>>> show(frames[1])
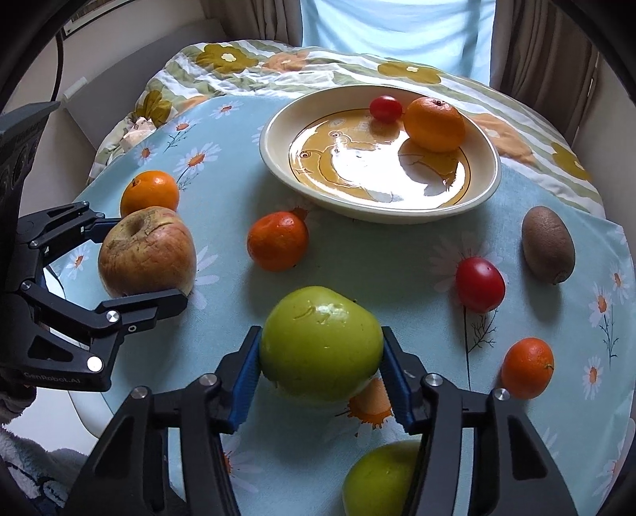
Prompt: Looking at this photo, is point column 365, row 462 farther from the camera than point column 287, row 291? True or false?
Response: False

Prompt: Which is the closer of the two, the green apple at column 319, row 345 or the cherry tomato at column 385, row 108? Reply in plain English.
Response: In the comparison between the green apple at column 319, row 345 and the cherry tomato at column 385, row 108, the closer to the camera is the green apple.

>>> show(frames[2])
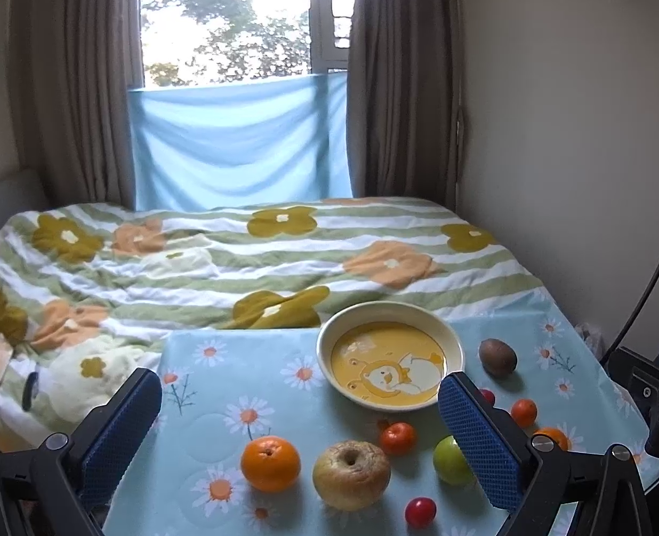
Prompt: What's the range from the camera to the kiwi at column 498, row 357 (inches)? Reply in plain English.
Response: The kiwi at column 498, row 357 has a depth from the camera of 15.8 in.

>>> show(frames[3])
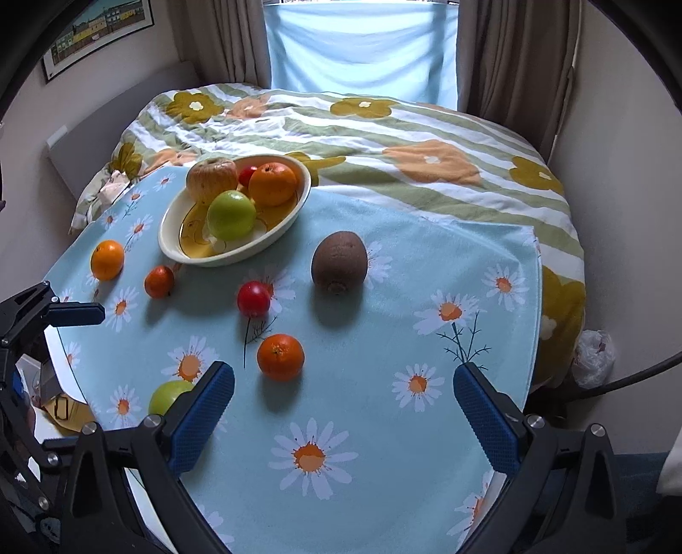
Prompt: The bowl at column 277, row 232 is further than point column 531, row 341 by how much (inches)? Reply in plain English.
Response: The depth offset of the bowl at column 277, row 232 relative to point column 531, row 341 is 2.4 in.

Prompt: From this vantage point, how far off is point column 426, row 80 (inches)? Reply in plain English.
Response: The camera depth at point column 426, row 80 is 40.0 in.

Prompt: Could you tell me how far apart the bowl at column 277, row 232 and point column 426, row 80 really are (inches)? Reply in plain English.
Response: The 3D distance between the bowl at column 277, row 232 and point column 426, row 80 comes to 55.9 in.

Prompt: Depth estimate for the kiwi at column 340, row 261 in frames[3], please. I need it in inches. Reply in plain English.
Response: The kiwi at column 340, row 261 in frames[3] sits 8.5 in from the camera.

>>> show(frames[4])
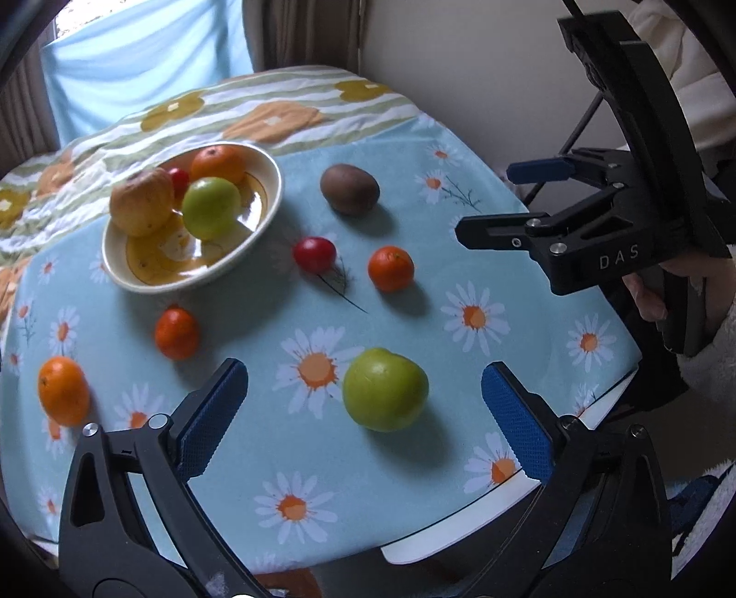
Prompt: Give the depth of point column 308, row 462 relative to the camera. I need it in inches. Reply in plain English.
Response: In this image, the depth of point column 308, row 462 is roughly 6.1 in.

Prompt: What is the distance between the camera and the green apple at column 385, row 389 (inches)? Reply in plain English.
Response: The distance between the camera and the green apple at column 385, row 389 comes out to 5.5 in.

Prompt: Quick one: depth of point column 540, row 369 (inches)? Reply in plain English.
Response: The estimated depth of point column 540, row 369 from the camera is 8.0 in.

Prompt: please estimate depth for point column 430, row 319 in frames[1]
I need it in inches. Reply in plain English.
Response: Looking through the camera, point column 430, row 319 in frames[1] is about 5.2 in away.

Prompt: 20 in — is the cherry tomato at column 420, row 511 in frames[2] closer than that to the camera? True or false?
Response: True

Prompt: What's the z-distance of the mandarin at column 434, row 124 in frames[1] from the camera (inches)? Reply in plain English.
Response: The depth of the mandarin at column 434, row 124 in frames[1] is 6.2 in.

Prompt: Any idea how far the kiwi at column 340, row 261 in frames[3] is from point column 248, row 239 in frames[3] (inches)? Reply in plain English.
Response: A straight line from the kiwi at column 340, row 261 in frames[3] to point column 248, row 239 in frames[3] would be 4.8 in long.

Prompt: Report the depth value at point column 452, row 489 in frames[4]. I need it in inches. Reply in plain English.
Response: Along the camera's viewing axis, point column 452, row 489 in frames[4] is 5.9 in out.

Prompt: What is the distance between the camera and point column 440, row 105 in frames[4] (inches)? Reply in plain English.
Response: In camera coordinates, point column 440, row 105 in frames[4] has a depth of 34.6 in.

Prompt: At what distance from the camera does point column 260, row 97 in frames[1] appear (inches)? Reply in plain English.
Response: Judging by eye, point column 260, row 97 in frames[1] is 11.6 in from the camera.

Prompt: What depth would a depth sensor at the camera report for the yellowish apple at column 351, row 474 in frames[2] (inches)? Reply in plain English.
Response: Along the camera's viewing axis, the yellowish apple at column 351, row 474 in frames[2] is 9.6 in out.

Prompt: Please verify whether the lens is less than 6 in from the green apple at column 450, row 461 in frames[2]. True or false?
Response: False

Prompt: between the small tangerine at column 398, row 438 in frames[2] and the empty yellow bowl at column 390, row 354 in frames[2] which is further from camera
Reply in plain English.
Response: Comparing the small tangerine at column 398, row 438 in frames[2] with the empty yellow bowl at column 390, row 354 in frames[2], the object at greater depth is the empty yellow bowl.

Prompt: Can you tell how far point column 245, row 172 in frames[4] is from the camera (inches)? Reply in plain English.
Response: The z-distance from the camera to point column 245, row 172 in frames[4] is 10.9 in.

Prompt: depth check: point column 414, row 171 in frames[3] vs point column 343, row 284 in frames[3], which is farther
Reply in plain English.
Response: Between point column 414, row 171 in frames[3] and point column 343, row 284 in frames[3], the object deeper in the scene is point column 414, row 171 in frames[3].

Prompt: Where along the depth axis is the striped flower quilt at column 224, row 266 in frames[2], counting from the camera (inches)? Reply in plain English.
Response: The distance between the lens and the striped flower quilt at column 224, row 266 in frames[2] is 39.2 in.

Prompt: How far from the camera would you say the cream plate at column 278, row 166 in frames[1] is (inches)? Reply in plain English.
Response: The cream plate at column 278, row 166 in frames[1] sits 6.0 in from the camera.

